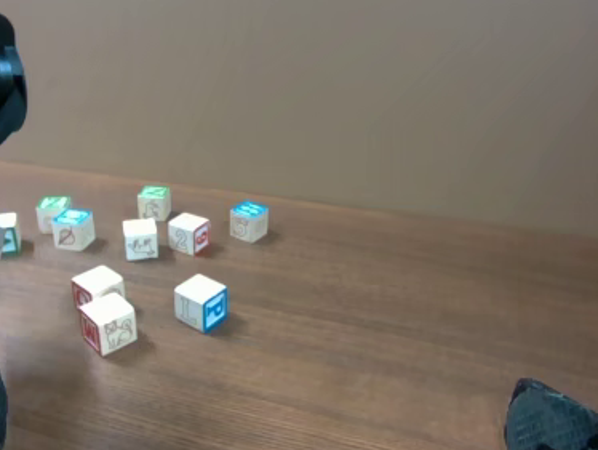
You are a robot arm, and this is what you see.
Query: If you widened the canvas to add room next to the blue-faced cube @ 200,293 on the side away from the pale cube @ 107,313, which edge would you extend, left or right?
Result: right
Query: Drag the pale cube @ 107,313 horizontally toward the nearest side edge of the frame. Which of its sides is at the front, left or right?
Result: left
Query: Suppose the picture is shown in a mirror. Does the blue-faced cube @ 200,293 then appear on the right?
Result: yes
